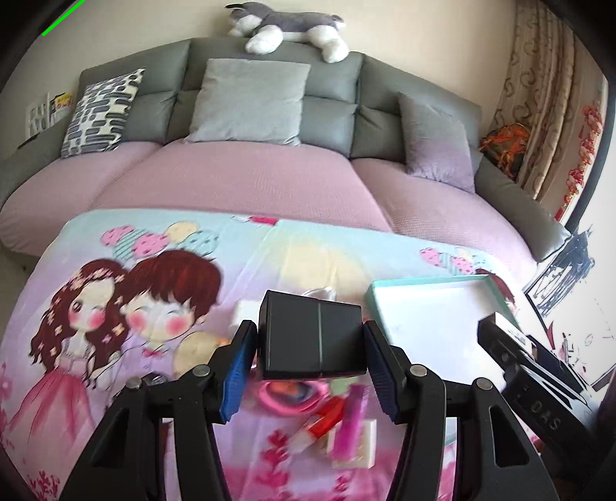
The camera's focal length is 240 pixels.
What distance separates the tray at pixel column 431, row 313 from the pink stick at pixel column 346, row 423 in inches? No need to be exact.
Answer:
about 9 inches
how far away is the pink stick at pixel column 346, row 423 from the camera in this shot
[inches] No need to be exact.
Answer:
about 7 inches
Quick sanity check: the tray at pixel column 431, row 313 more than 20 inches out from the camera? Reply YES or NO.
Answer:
NO
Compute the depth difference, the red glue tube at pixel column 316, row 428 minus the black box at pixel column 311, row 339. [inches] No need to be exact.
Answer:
about 3 inches
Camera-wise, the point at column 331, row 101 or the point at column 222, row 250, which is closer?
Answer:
the point at column 222, row 250
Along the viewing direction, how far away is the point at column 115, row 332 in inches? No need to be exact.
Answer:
about 8 inches
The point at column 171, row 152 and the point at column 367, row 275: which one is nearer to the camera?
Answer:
the point at column 367, row 275
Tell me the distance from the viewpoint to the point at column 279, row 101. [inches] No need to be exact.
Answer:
about 27 inches
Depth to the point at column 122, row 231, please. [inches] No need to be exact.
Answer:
about 13 inches
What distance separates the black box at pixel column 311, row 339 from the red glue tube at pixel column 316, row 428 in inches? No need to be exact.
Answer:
about 6 inches
